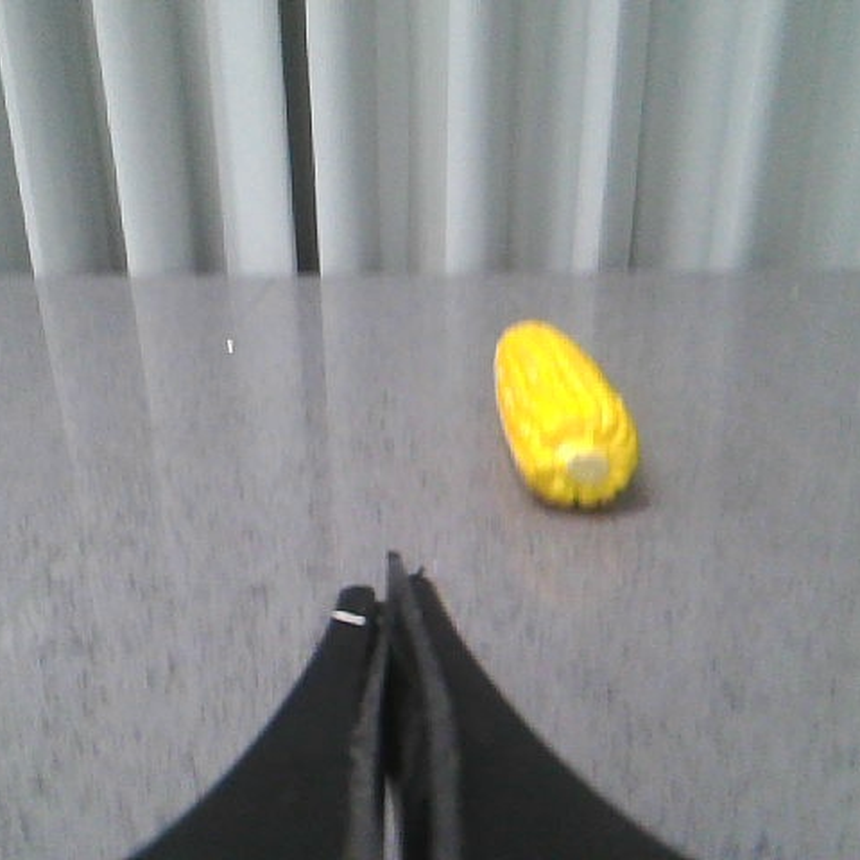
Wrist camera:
[INFO] gripper tip distance to the corn seen at (x=568, y=429): 25 centimetres.
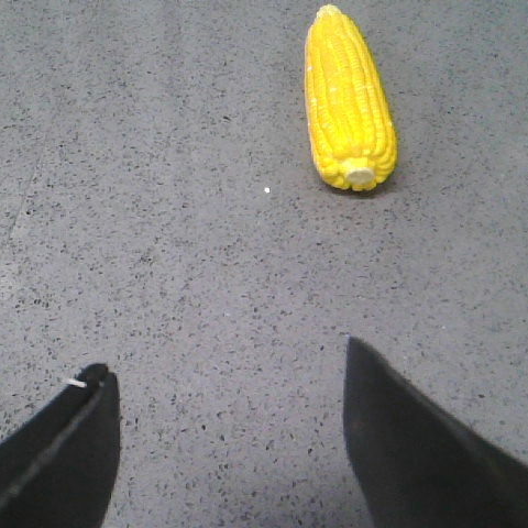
[INFO] gripper tip distance to the corn seen at (x=351, y=127): 25 centimetres.
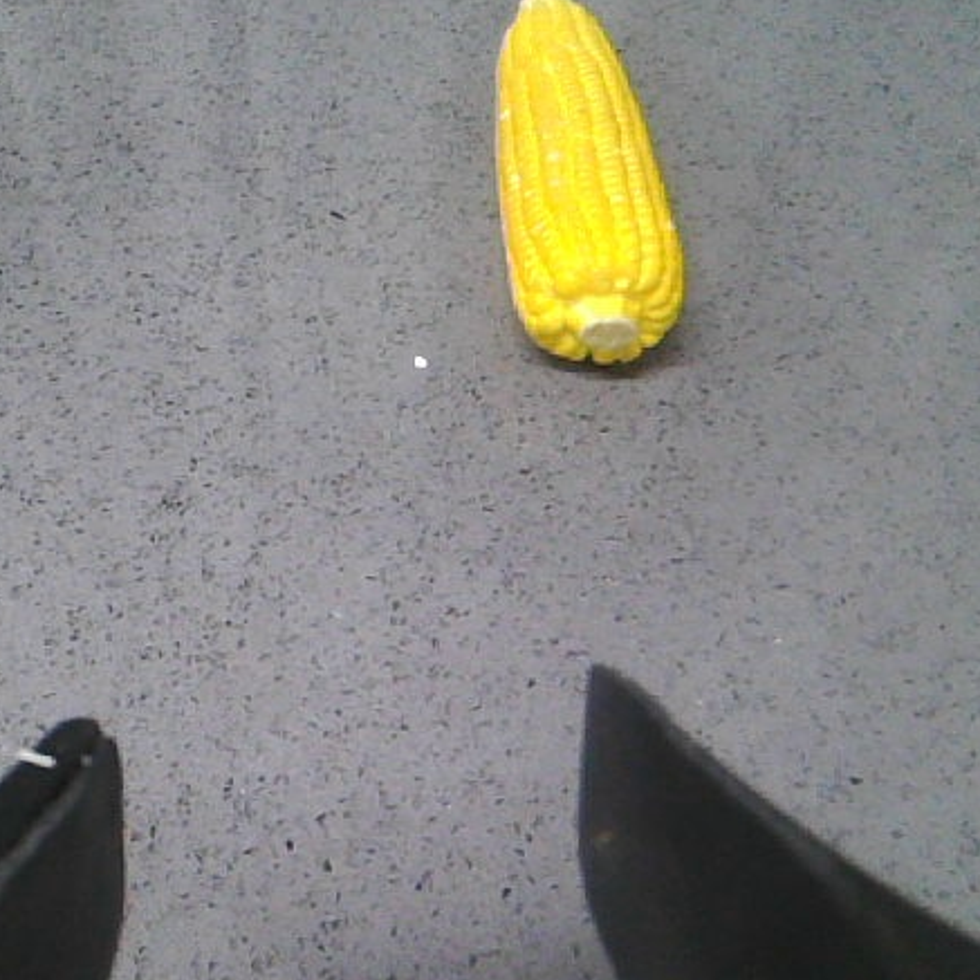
[INFO] gripper tip distance to the corn seen at (x=590, y=234): 24 centimetres.
